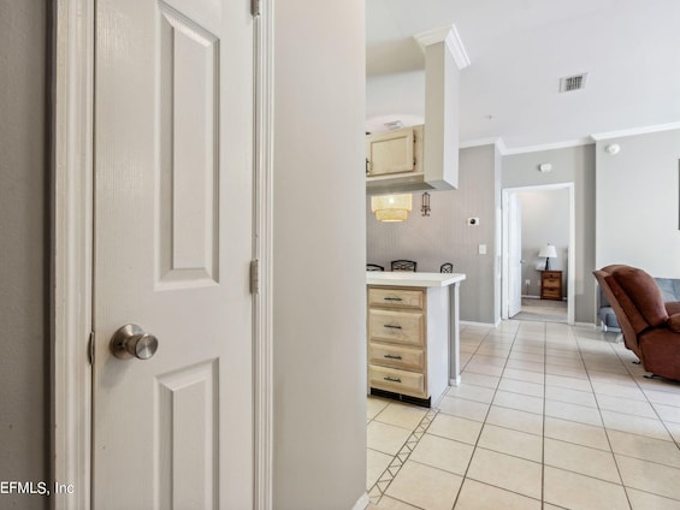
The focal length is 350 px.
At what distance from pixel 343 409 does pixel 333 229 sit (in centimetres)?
70

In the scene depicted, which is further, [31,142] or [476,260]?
[476,260]

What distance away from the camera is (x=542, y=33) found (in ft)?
8.77

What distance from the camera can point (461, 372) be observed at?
3.26 meters

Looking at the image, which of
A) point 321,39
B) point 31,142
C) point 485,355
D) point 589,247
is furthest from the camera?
point 589,247

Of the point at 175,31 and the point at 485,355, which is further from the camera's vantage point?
the point at 485,355

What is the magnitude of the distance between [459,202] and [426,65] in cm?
292

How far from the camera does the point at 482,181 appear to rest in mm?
5259

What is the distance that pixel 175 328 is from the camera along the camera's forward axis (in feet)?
2.36

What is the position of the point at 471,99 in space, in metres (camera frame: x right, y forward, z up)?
(1.43, 3.85, 1.71)

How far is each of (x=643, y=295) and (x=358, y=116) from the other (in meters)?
3.17

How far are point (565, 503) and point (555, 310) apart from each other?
20.1ft

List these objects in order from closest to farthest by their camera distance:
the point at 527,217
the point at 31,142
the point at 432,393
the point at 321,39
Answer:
the point at 31,142 → the point at 321,39 → the point at 432,393 → the point at 527,217

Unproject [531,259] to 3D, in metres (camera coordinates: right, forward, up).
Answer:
(4.72, 8.75, -0.10)

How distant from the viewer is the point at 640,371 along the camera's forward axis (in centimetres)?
332

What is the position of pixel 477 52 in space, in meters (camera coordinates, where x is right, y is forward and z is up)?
(1.14, 2.93, 1.69)

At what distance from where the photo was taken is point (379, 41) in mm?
2788

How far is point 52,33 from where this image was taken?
1.73 ft

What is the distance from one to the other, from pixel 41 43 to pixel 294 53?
2.29 ft

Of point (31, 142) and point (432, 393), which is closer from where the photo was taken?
point (31, 142)

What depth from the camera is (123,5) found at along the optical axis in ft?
2.04

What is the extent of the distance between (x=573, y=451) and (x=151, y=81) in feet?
8.45

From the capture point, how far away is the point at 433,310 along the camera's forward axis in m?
2.56
